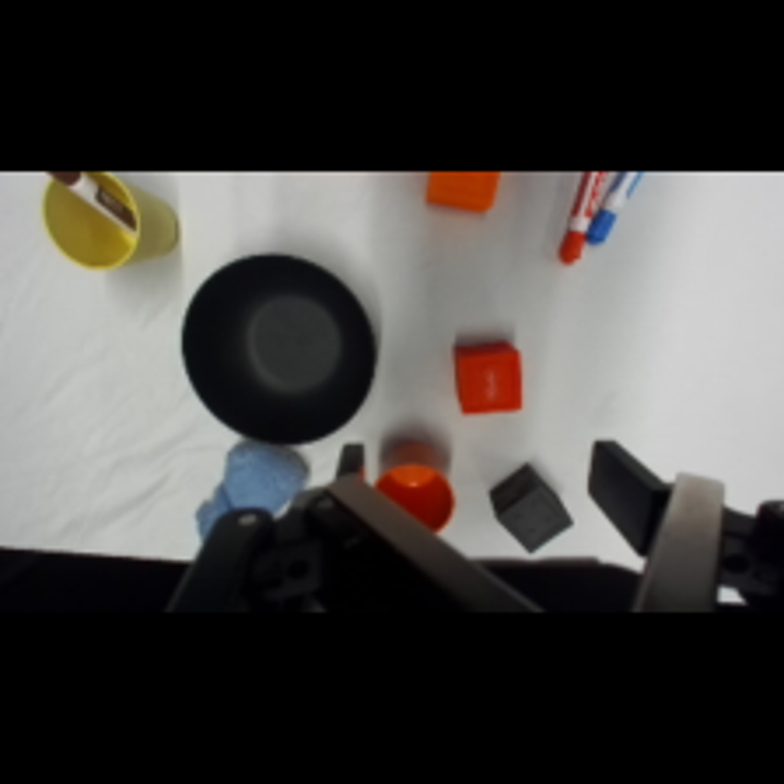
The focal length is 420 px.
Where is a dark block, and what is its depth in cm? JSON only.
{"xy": [530, 505], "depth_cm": 43.6}
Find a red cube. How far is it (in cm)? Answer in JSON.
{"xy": [488, 376], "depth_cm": 39.8}
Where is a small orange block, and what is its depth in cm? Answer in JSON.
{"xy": [463, 190], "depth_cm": 37.0}
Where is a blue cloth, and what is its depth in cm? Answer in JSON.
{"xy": [253, 481], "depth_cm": 43.5}
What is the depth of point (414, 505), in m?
0.457
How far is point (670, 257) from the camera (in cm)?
40.8
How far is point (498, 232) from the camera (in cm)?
40.7
